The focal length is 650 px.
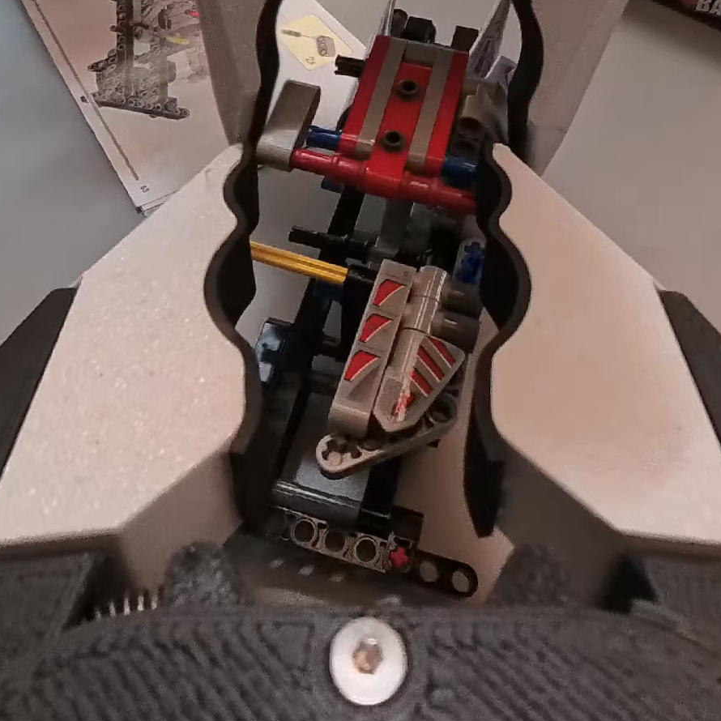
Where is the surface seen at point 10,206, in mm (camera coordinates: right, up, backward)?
(-134, 60, -243)

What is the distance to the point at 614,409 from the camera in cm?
7.7

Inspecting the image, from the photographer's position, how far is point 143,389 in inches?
3.12

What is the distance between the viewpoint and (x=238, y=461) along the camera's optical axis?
7.6 cm

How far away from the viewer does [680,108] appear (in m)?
0.270

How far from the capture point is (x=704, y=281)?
231 millimetres

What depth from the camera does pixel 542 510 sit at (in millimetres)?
74

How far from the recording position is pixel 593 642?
57mm

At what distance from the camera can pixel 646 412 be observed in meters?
0.077

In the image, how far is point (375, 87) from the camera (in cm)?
14.6
